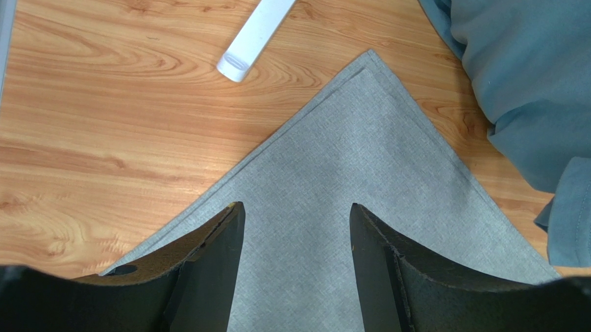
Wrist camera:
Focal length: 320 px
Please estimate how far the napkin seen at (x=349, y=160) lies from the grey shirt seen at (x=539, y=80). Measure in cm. The Euclidean distance from the napkin seen at (x=349, y=160) to the grey shirt seen at (x=539, y=80) measures 19.4 cm.
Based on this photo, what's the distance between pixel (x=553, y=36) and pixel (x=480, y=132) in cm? Pixel (x=480, y=132) lies at a distance from pixel (x=553, y=36) of about 16.8 cm.
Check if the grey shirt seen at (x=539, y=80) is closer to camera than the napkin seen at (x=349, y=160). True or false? True.
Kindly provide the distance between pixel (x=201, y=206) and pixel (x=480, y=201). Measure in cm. The estimated distance from pixel (x=480, y=201) to pixel (x=201, y=206) is 34.6 cm.
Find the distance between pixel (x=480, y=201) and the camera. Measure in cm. Looking through the camera, pixel (x=480, y=201) is about 40.7 cm away.
